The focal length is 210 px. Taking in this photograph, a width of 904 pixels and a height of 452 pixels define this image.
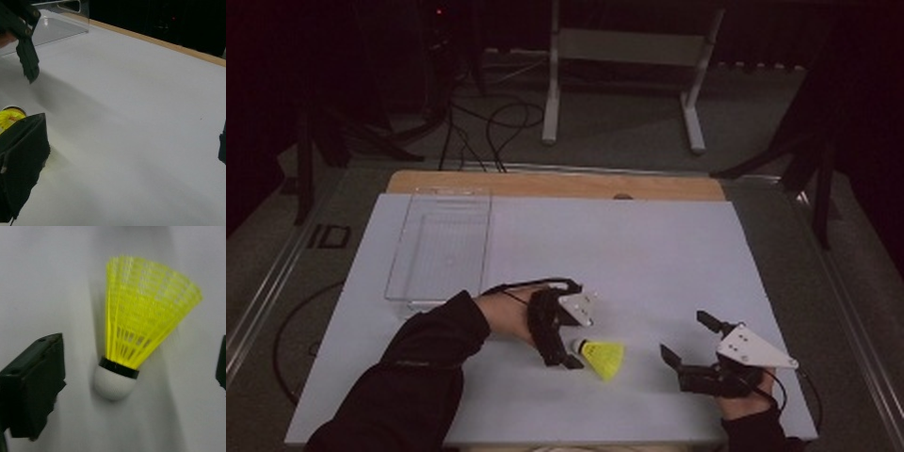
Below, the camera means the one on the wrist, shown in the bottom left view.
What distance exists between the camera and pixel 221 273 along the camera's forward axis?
172 millimetres

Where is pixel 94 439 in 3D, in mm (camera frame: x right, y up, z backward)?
(-12, -66, -134)

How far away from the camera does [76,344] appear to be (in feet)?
0.51

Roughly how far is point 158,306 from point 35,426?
0.08 metres

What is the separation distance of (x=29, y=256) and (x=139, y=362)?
136mm

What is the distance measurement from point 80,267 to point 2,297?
0.07 m

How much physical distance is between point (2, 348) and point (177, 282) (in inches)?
5.15

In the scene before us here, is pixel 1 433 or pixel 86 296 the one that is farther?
pixel 86 296

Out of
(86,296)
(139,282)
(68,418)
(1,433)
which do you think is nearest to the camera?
(1,433)

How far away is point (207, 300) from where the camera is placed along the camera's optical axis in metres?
0.16

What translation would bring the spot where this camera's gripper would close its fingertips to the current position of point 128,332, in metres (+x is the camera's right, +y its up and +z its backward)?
(-0.006, 0.012, -0.007)

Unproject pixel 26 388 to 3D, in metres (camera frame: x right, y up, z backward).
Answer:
(-0.028, -0.016, -0.067)

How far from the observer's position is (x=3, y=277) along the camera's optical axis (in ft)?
0.57

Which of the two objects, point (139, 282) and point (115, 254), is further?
point (115, 254)

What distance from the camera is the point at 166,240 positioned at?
18.4 cm

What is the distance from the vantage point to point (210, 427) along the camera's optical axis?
0.14 metres

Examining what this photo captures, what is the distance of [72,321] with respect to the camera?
161 mm

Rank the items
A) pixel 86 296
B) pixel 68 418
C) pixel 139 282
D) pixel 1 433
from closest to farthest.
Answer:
pixel 1 433
pixel 139 282
pixel 68 418
pixel 86 296

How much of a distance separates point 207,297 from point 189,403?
87 mm

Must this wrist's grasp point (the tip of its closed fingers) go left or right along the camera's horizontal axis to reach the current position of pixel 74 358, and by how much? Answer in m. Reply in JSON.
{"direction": "left", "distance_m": 0.043}

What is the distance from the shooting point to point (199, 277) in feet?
0.56

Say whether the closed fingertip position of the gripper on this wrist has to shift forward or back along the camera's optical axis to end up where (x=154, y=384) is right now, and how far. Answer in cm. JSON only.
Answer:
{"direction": "forward", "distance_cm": 3.1}

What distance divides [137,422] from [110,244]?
0.15 metres

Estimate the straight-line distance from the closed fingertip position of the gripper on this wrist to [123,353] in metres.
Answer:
0.01

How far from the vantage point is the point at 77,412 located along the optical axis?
0.14 m

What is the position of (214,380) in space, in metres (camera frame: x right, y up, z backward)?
(0.073, -0.030, -0.144)

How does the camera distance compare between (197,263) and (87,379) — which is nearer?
(87,379)
